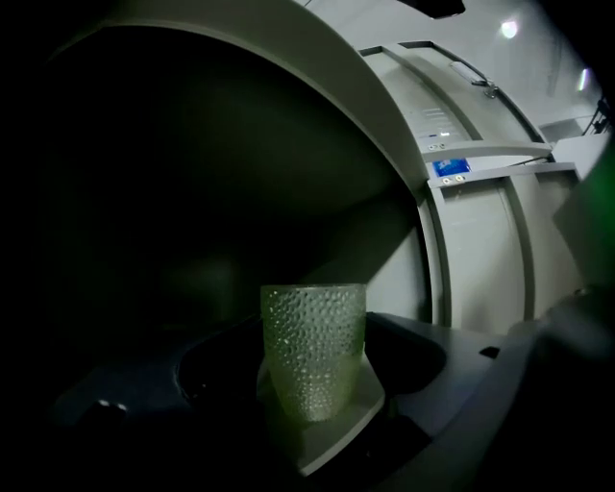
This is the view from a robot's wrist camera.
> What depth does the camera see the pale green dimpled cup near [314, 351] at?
0.070 m
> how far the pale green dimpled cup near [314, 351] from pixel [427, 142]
0.232 m
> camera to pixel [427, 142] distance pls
0.121 m
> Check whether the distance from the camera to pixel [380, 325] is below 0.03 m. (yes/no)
No
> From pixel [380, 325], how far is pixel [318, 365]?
0.042 m
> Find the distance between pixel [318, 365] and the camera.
0.069 m
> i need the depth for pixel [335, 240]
0.276 m
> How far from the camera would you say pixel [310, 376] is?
0.069 m
